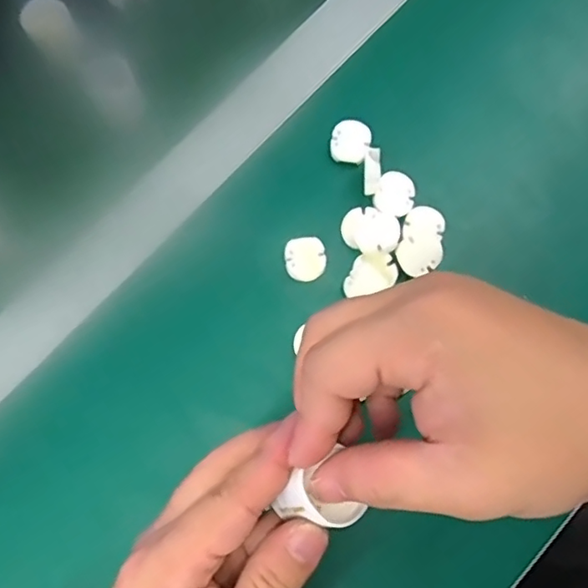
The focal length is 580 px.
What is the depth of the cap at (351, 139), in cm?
37.5
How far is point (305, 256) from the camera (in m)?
0.361
